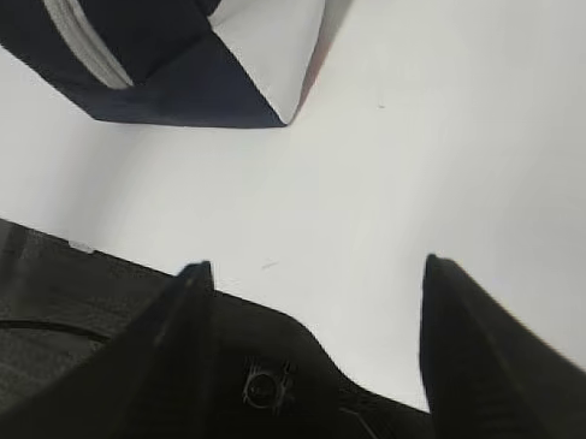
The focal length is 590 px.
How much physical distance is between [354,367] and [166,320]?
10.32 inches

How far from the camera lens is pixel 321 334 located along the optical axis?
350 mm

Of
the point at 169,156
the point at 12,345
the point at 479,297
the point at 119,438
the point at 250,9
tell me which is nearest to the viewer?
the point at 119,438

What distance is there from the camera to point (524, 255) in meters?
0.330

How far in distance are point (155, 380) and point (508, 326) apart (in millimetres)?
53

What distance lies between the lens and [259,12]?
0.323m

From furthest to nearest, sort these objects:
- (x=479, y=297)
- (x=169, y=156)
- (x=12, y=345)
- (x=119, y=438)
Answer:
(x=12, y=345)
(x=169, y=156)
(x=479, y=297)
(x=119, y=438)

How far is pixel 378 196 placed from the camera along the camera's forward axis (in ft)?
1.180

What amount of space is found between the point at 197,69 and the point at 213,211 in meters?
0.097

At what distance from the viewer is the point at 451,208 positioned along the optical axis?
0.347 m

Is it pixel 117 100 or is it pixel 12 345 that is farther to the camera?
pixel 12 345

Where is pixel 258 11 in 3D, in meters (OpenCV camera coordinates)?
(-0.019, -0.115, 0.322)

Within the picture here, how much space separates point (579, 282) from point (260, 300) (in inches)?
7.17

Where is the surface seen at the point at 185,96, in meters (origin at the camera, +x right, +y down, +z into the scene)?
(-0.064, -0.073, 0.352)

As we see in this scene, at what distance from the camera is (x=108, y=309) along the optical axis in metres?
1.291

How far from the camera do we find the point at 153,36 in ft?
0.967

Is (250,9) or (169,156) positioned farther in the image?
(169,156)

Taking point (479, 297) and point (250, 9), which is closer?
point (479, 297)

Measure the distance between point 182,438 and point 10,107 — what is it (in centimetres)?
41.3

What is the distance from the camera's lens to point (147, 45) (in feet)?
0.981

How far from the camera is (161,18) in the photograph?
28.5 centimetres

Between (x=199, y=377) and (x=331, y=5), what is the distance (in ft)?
1.123

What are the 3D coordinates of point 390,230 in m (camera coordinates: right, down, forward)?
(0.059, 0.007, 0.353)
